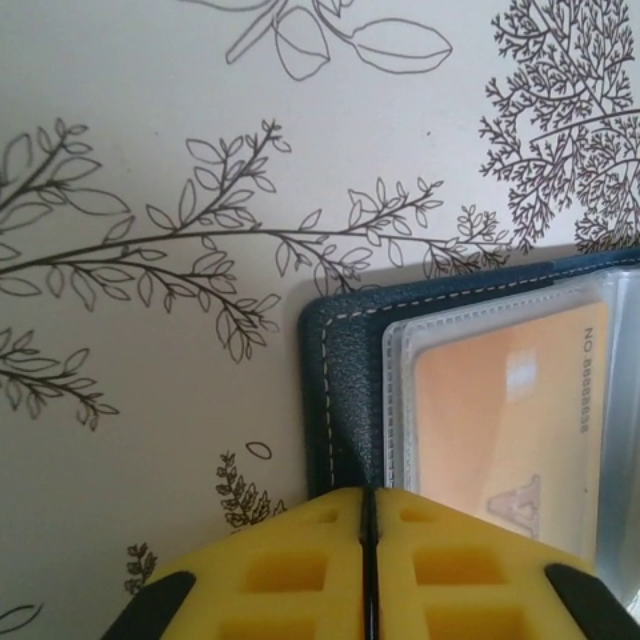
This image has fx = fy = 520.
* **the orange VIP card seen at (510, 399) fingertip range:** 1.4 in
